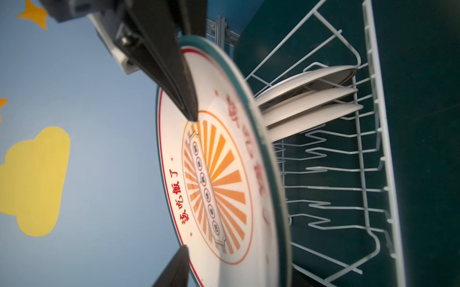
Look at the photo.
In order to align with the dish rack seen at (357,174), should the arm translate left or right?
Hmm, right.
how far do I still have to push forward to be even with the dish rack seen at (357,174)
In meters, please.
Roughly 0.152 meters.
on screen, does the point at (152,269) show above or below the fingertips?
In the image, the point at (152,269) is below the fingertips.
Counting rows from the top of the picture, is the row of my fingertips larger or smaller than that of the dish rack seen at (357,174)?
The row number is larger for the fingertips.
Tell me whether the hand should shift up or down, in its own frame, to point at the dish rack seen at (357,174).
It's down.
